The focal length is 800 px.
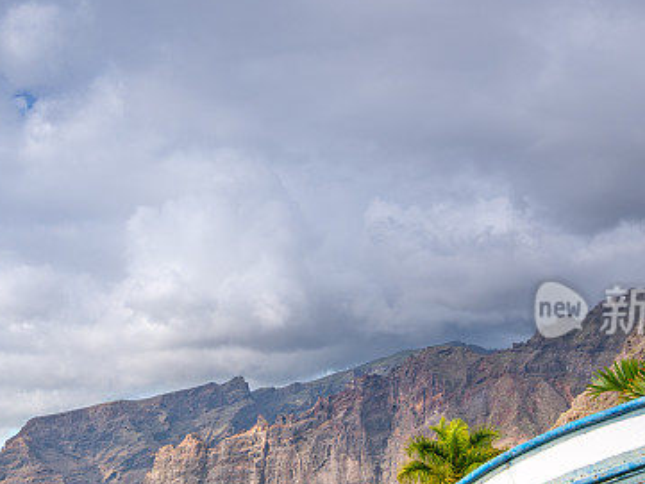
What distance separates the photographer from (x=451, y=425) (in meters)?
24.7

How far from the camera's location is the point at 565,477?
19.9 feet

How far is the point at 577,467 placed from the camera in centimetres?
606

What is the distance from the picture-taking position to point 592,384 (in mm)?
15988

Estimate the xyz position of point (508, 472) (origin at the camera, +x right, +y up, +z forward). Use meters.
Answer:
(1.43, -1.82, 6.41)

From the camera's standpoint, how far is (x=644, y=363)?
15268 mm

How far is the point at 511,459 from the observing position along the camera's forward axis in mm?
6406

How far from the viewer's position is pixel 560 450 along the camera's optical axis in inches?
244

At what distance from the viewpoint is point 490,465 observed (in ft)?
21.3

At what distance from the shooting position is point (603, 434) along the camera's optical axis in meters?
6.10
